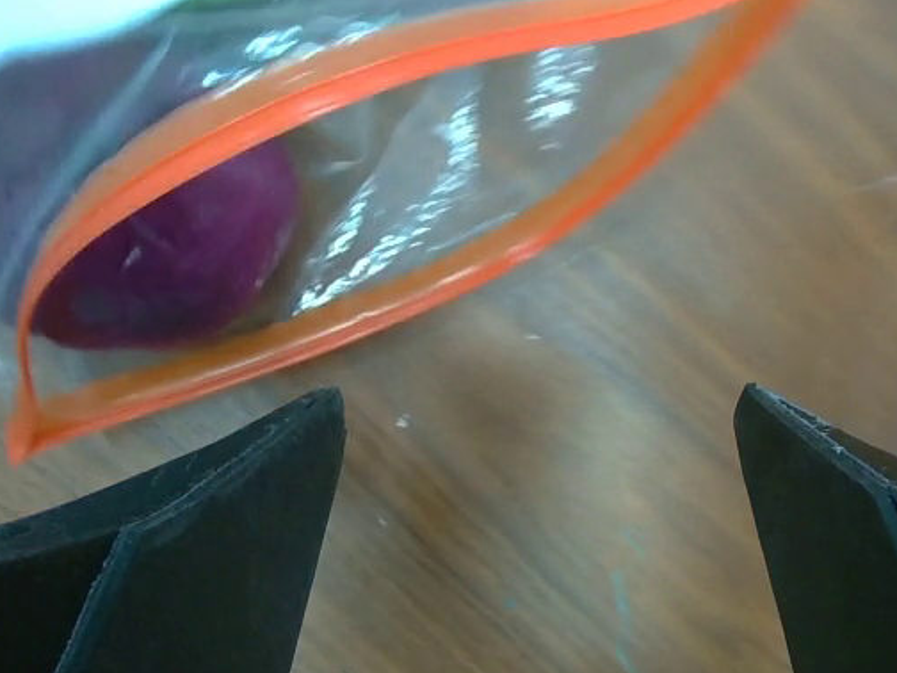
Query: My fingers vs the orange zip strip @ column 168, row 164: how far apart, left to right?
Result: 7 centimeters left
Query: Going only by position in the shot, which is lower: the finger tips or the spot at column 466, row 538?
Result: The spot at column 466, row 538
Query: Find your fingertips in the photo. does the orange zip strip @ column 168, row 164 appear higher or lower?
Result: Higher
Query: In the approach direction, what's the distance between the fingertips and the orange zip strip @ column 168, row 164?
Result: Approx. 3 centimeters
